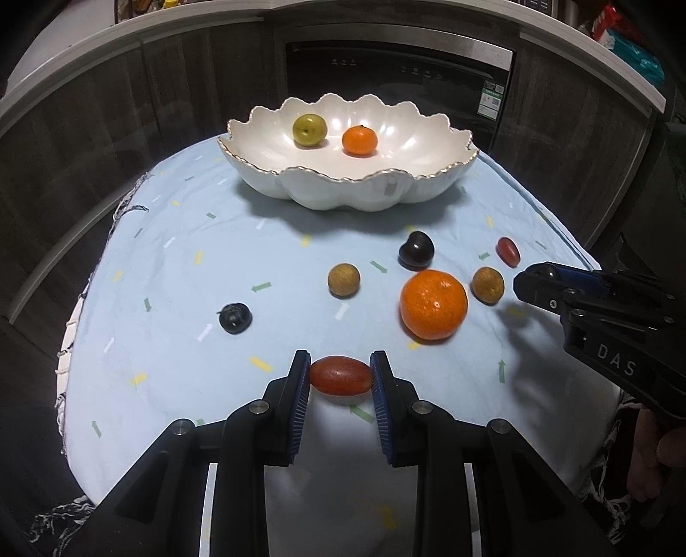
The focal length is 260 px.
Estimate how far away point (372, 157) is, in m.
0.304
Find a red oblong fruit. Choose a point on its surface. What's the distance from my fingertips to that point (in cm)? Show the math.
Where the fingertips would meet: at (339, 360), depth ≈ 13.1 cm
Red oblong fruit: at (340, 376), depth ≈ 10.7 cm
Ahead = object depth - fingertip depth = 10.7 - 13.1 = -2.4 cm
Right of the fingertips ≈ 0.1 cm
Down from the fingertips ≈ 0.1 cm
Distance = √(ahead² + right² + down²) = √((-2.4)² + 0.1² + 0.1²) = 2.4 cm
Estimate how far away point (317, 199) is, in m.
0.193
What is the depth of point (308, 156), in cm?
30.6
